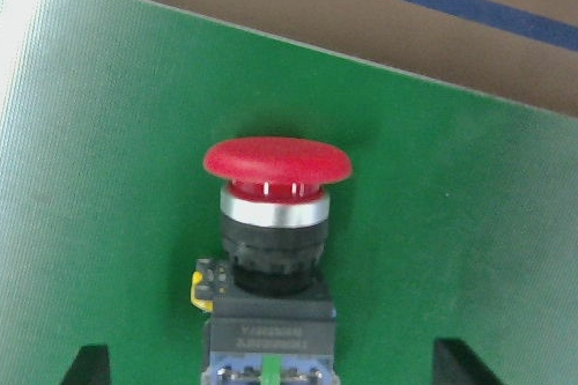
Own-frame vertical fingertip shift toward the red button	Up
